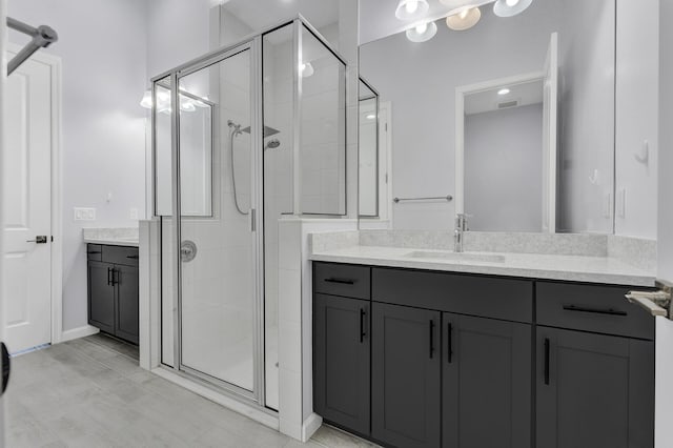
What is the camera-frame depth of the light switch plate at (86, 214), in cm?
287.1
